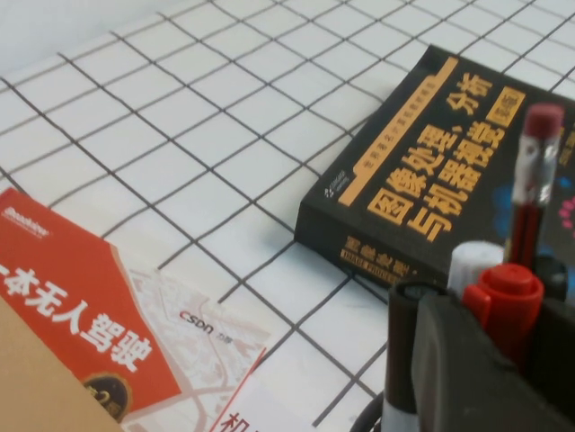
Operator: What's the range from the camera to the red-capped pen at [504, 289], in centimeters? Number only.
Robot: 10.6
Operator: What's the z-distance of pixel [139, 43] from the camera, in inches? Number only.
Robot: 17.5
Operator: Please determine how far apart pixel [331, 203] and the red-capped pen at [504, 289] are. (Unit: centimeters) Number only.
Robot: 18.8
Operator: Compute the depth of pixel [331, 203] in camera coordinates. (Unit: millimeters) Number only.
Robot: 291
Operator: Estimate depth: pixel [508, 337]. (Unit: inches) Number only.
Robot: 4.4
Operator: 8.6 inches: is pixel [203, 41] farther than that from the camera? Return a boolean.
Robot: true
